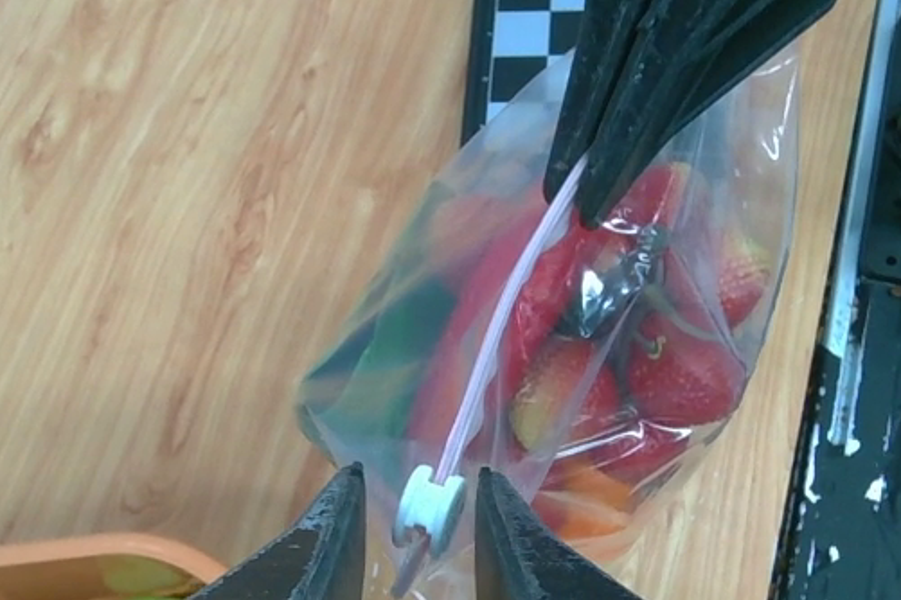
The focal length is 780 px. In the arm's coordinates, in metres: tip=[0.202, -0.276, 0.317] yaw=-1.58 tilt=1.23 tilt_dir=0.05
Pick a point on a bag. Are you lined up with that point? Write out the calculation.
Bag: at (544, 356)
Spot straight below the gripper: (420, 482)
Offset right in the image ≈ 0.024 m
Offset up in the image ≈ 0.035 m
Image right, in the arm's axes = (cos(yaw), sin(yaw)) = (cos(-1.58), sin(-1.58)) = (-0.009, -1.000)
Image up, in the arm's axes = (-sin(yaw), cos(yaw)) = (1.000, -0.009)
Move = offset right × image right + offset up × image up = 0.024 × (-0.009, -1.000) + 0.035 × (1.000, -0.009) = (0.035, -0.024) m
New position = tip + move = (0.202, -0.276) + (0.035, -0.024) = (0.237, -0.300) m
Distance to move = √(0.035² + (-0.024)²) = 0.042 m
Lined up (within 0.02 m)? 0.042 ≥ 0.02, so no
